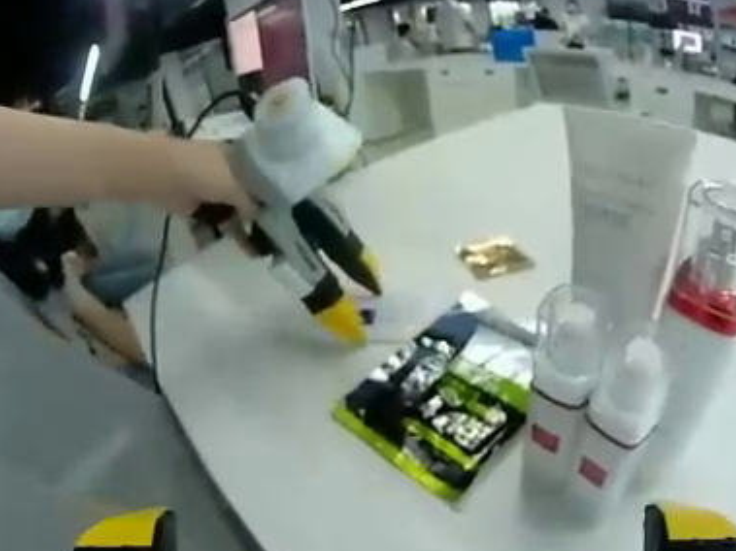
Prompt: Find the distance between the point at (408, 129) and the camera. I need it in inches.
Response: Close to 132.3 inches.

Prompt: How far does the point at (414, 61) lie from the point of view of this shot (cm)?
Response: Depth: 307.5 centimeters.

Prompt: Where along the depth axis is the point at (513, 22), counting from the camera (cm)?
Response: The depth is 392.9 centimeters.

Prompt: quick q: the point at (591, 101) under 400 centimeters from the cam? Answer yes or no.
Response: yes

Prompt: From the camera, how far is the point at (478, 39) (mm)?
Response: It's 3971 millimeters away.

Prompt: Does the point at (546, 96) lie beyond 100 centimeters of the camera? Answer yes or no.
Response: yes

